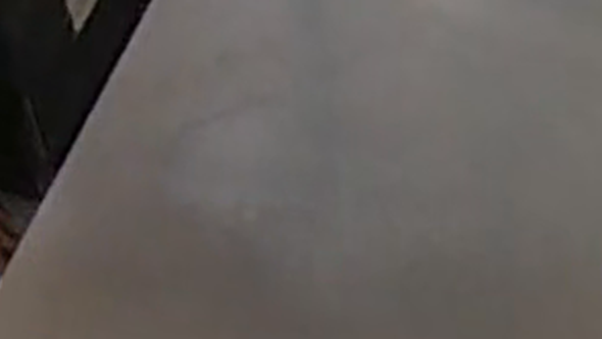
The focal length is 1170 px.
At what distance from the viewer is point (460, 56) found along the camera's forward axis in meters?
0.785

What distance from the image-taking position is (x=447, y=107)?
77.8 cm

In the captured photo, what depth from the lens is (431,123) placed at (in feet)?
2.559

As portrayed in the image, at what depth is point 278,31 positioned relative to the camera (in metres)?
0.850

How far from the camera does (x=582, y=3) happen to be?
75.4 centimetres

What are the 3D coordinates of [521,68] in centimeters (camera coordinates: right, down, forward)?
(14.6, -6.7, 76.3)

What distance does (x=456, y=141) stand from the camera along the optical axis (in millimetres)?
769

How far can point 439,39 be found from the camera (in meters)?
0.793

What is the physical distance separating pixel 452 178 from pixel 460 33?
10.4 centimetres

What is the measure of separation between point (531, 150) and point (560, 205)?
1.74 inches

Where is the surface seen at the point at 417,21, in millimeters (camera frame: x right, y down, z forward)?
(81, -104, 813)

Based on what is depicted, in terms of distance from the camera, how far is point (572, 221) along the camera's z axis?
2.341ft

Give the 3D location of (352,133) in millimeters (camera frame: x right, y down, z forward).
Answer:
(36, -25, 815)

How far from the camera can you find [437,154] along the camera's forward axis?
77.1 centimetres
